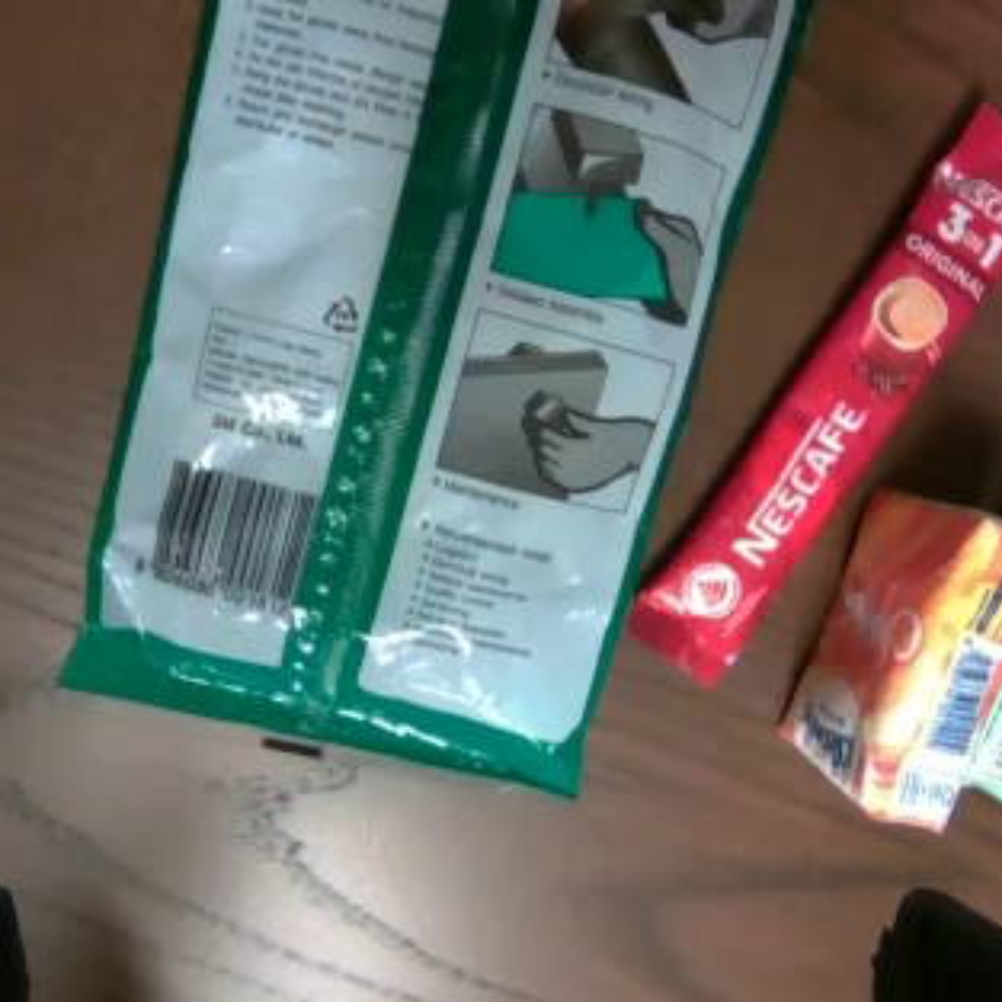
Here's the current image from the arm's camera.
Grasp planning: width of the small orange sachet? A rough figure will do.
4 centimetres
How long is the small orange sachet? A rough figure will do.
7 centimetres
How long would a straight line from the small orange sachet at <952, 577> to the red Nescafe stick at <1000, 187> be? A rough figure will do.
10 centimetres
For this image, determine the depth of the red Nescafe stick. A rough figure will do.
25 centimetres
